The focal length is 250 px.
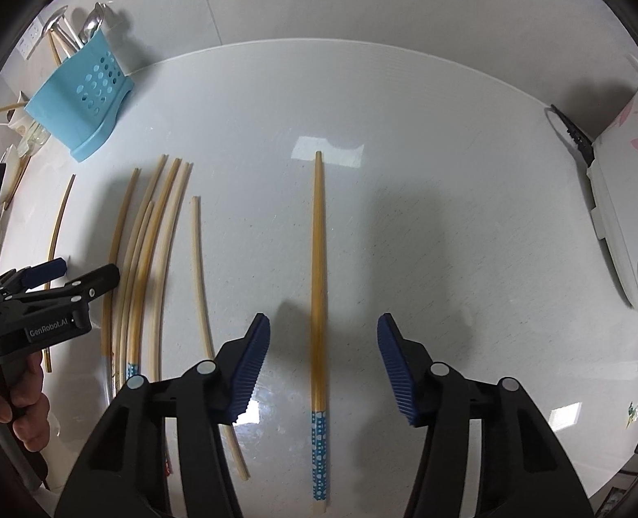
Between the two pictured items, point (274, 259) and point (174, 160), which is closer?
point (274, 259)

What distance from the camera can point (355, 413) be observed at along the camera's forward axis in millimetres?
120

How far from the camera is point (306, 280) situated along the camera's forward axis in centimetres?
14.2

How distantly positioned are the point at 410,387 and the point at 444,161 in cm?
15.9

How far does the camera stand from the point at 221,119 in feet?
0.608

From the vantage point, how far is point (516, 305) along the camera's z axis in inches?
5.09

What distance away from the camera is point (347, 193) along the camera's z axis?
157 millimetres

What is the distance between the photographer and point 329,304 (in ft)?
0.453

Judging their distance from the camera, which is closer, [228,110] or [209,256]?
[209,256]

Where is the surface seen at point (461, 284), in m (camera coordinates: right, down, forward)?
(0.087, 0.016, 0.136)

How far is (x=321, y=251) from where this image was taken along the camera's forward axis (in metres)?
0.146

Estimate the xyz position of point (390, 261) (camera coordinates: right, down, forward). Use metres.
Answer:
(0.042, 0.001, 0.143)

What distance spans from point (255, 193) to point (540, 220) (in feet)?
0.733

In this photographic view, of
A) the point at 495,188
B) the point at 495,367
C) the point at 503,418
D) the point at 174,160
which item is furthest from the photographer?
the point at 174,160

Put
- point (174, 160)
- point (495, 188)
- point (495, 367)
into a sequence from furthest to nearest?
point (174, 160)
point (495, 188)
point (495, 367)

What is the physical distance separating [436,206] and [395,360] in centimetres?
10.9

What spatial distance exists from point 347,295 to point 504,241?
11.9 centimetres

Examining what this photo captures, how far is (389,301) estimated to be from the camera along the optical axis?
0.137m

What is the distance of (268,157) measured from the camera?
0.552 ft

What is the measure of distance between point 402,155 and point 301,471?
0.721 ft

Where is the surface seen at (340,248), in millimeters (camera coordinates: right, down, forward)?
(12, -6, 147)

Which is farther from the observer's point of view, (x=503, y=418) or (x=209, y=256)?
(x=209, y=256)

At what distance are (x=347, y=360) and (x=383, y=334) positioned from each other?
34 millimetres
